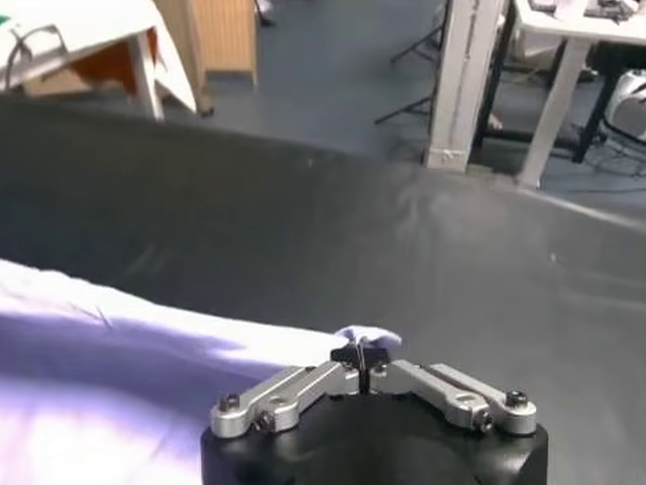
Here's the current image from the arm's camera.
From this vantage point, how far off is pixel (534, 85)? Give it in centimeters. 282.8 cm
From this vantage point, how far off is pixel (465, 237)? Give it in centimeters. 42.8 cm
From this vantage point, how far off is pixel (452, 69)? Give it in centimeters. 109.3 cm
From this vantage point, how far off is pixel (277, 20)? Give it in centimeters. 385.7 cm
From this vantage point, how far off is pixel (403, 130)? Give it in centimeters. 232.4 cm
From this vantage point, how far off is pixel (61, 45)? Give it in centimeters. 89.7 cm
